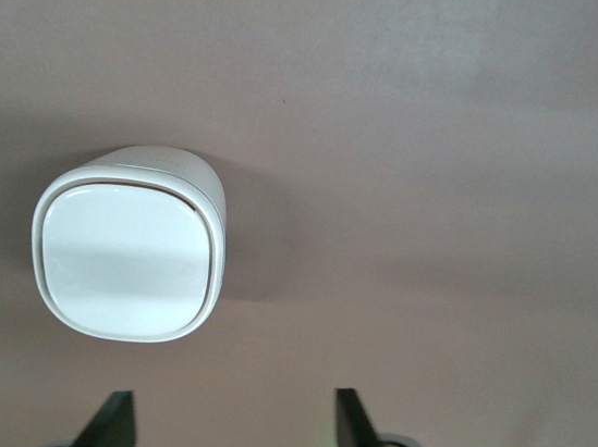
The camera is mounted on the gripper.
Prompt: Is the trash can @ (130, 245) on the left or right of the gripper as seen in the photo?
Response: Left.

Prompt: Robot self-check: advance 8.1cm in gripper direction; still short of the trash can @ (130, 245)? True or false?
Response: True.

Prompt: Up or down in my own frame, to aim at the trash can @ (130, 245)?
Response: Up.

